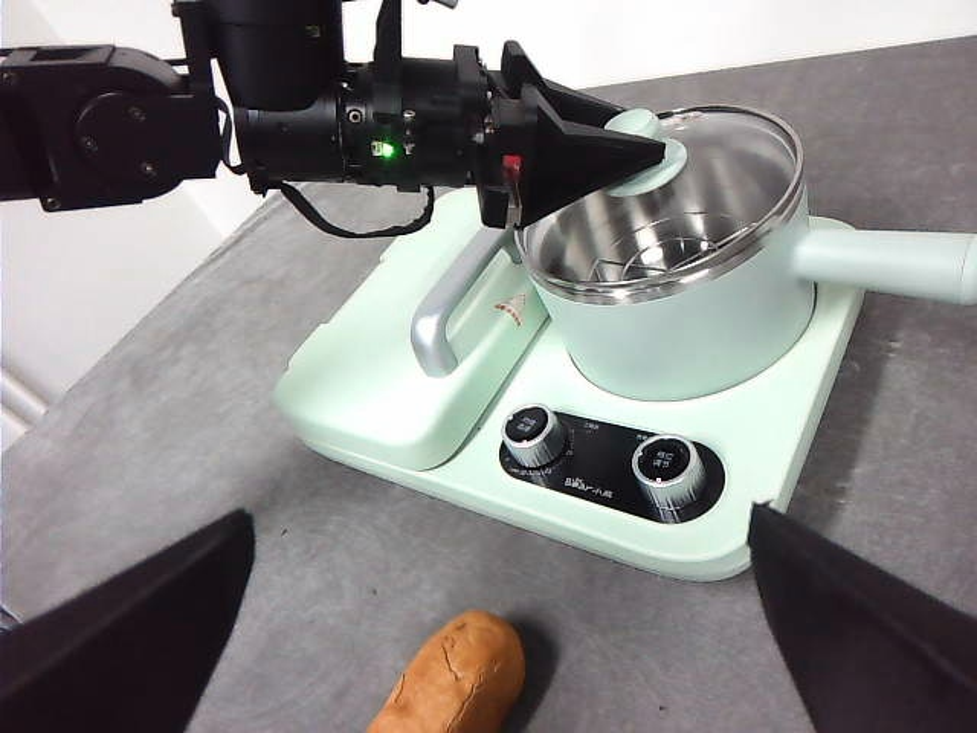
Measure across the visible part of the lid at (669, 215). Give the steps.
Real size ≈ 14.8 cm
Opposite edges: (571, 298), (780, 122)
Apparent size = √((780 - 571)² + (298 - 122)²) = 273 px
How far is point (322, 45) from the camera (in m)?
0.297
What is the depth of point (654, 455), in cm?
34.8
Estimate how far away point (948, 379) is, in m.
0.394
